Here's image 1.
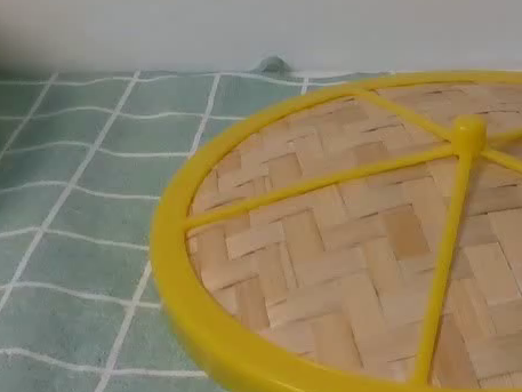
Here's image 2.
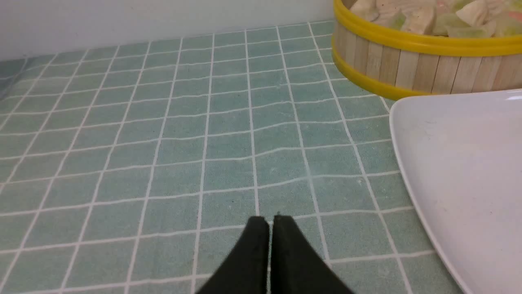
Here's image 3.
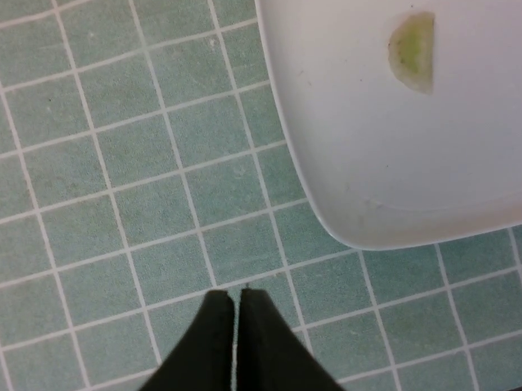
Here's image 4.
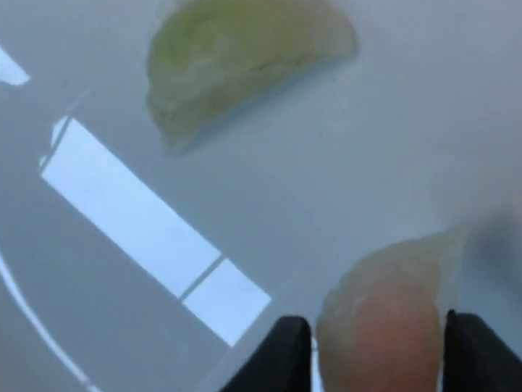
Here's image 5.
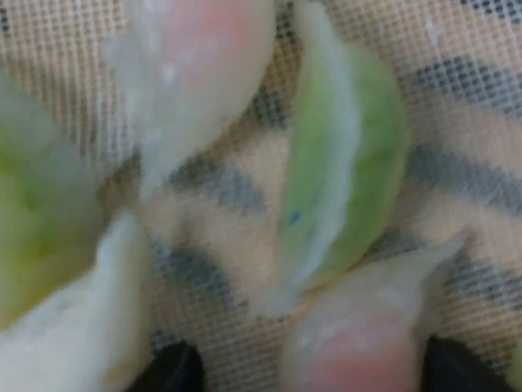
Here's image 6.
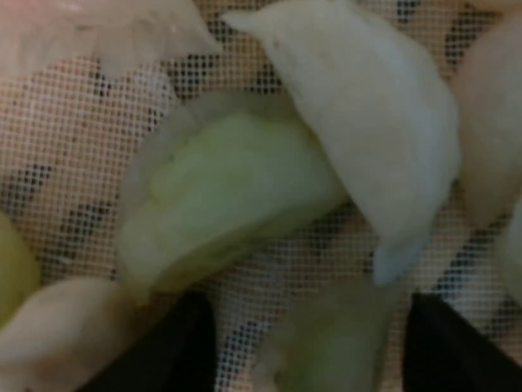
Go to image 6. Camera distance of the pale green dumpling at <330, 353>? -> 0.103 meters
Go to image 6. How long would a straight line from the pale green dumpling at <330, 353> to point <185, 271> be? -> 0.030 meters
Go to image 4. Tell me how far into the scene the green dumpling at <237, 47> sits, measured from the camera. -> 0.145 meters
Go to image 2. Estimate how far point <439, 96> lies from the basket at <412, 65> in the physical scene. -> 0.040 meters
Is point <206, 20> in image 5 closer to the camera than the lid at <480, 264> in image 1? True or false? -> true
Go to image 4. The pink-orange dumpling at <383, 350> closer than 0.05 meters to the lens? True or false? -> false
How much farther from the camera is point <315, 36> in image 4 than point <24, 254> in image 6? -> 0.029 meters
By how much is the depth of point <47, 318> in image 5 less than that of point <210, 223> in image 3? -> 0.235 meters
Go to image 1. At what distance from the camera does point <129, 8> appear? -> 0.581 meters
